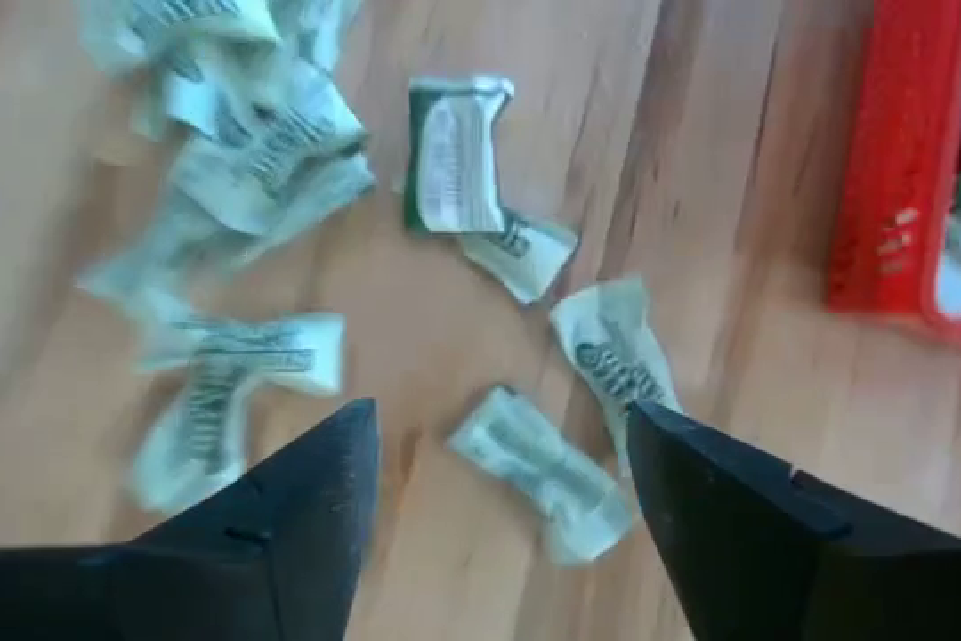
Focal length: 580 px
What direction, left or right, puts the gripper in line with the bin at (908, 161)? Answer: The answer is right.
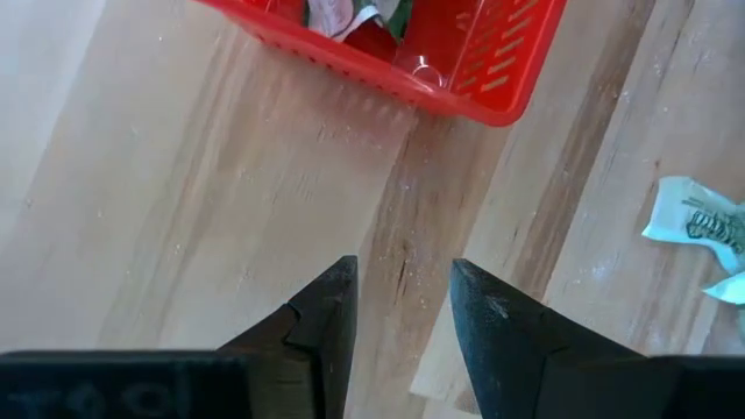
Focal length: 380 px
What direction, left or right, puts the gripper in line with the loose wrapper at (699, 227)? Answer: The answer is right.
